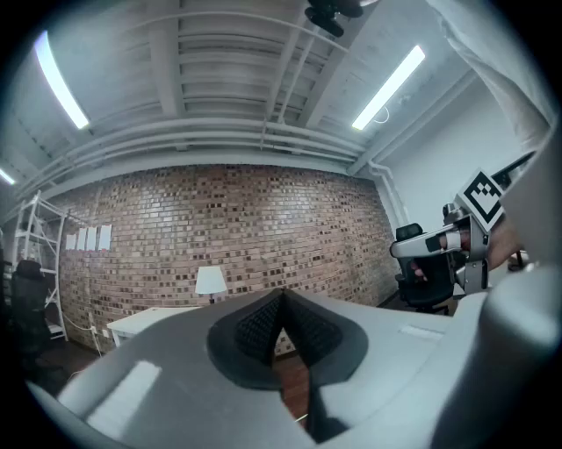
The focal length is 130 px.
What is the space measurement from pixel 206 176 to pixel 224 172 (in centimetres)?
22.3

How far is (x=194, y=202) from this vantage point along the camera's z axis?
1294 mm

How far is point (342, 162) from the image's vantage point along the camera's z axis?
235.3 cm

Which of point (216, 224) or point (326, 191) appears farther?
point (326, 191)

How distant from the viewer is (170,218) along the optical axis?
115.8 centimetres

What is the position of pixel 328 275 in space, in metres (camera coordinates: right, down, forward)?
(0.587, 0.636, 1.496)

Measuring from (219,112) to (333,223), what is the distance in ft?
7.13

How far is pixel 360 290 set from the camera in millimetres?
1563

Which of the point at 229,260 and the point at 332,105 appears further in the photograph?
the point at 332,105

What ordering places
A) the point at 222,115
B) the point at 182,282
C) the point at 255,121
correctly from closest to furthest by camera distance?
1. the point at 182,282
2. the point at 255,121
3. the point at 222,115

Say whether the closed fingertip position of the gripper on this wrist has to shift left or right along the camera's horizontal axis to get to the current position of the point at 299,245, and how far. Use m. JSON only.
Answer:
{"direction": "right", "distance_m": 0.215}

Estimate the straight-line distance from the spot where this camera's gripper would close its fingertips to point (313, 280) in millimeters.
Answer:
1481

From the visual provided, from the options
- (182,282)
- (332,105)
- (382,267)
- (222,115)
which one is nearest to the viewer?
(182,282)

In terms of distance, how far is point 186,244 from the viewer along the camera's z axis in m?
1.14

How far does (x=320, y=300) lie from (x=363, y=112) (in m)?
1.88

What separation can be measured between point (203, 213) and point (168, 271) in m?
0.69

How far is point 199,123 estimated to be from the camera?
1.08m

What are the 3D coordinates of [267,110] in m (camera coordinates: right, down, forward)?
(-0.153, -1.324, 1.248)

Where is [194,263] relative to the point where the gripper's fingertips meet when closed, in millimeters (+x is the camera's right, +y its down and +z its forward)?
(-837, 331, 1005)

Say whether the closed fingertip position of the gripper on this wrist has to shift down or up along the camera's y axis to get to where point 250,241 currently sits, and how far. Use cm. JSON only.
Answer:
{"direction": "down", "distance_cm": 13.3}

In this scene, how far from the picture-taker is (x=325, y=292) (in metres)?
1.41

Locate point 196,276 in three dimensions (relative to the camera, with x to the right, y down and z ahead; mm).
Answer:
(-800, 504, 1081)

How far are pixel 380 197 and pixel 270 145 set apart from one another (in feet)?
8.23

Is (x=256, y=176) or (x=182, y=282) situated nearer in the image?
(x=182, y=282)

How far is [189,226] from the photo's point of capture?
120.1cm

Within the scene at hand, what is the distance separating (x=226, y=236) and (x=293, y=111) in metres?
1.93

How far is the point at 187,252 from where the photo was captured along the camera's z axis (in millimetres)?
1123
